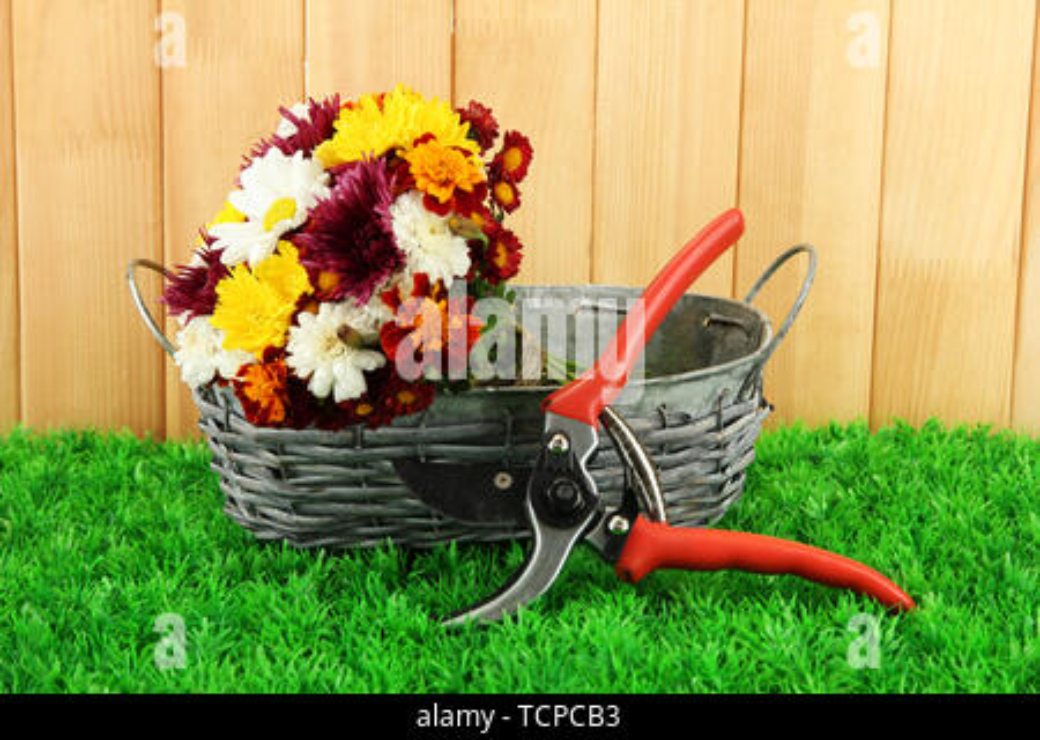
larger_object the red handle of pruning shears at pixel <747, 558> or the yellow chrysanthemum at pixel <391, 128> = the red handle of pruning shears
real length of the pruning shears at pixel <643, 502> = 207 mm
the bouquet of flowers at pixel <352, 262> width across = 162 mm
